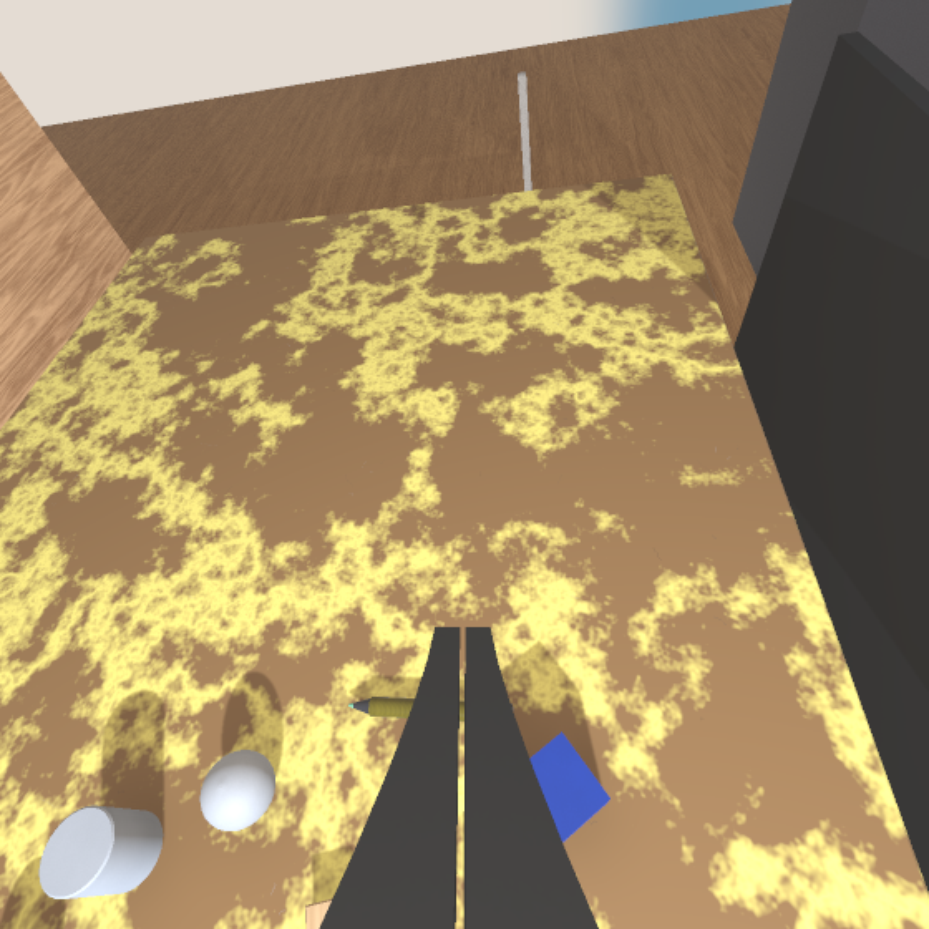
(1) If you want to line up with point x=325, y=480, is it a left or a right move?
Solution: I'd say left.
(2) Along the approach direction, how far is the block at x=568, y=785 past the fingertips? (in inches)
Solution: About 6.6 inches.
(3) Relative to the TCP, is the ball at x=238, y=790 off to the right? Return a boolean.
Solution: false
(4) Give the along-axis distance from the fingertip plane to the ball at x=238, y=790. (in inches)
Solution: It's 7.4 inches.
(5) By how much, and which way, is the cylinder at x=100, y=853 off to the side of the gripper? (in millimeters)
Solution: Just about 203 millimeters to the left.
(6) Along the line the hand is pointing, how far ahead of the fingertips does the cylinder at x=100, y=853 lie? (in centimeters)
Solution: The cylinder at x=100, y=853: 16.7 centimeters.
